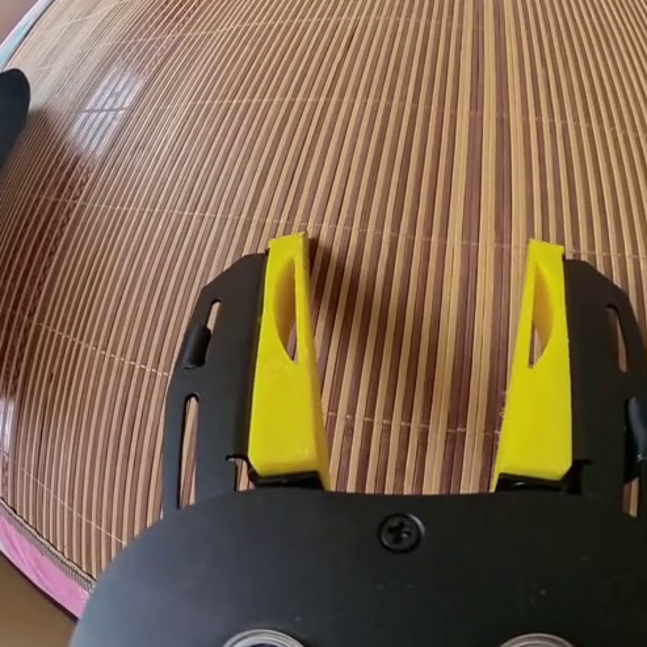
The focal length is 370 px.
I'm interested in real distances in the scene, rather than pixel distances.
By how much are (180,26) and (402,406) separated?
1.277ft

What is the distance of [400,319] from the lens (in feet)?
0.57

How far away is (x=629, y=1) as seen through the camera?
17.6cm

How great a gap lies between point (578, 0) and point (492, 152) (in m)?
0.23

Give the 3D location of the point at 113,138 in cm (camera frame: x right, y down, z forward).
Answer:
(-18.0, -13.6, 25.8)

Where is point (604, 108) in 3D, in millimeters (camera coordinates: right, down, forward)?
(184, -140, 168)

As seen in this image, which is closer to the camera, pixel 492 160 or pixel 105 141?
pixel 492 160

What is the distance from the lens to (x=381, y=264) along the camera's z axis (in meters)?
0.18

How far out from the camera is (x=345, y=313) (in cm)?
18.2

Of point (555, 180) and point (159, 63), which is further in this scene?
point (159, 63)

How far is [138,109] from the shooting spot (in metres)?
0.26

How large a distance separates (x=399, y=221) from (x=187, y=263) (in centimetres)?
12.6

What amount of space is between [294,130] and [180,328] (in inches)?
5.49

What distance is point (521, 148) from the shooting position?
6.97 inches

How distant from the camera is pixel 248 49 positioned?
250 millimetres

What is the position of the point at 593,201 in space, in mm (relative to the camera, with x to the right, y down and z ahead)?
(150, -64, 161)

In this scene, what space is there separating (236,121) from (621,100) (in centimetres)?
27.7

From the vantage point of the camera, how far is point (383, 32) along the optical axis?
8.79 inches

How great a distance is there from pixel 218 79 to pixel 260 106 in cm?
5.9

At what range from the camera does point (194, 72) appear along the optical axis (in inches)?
10.12

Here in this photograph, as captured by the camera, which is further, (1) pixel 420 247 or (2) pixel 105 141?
(2) pixel 105 141
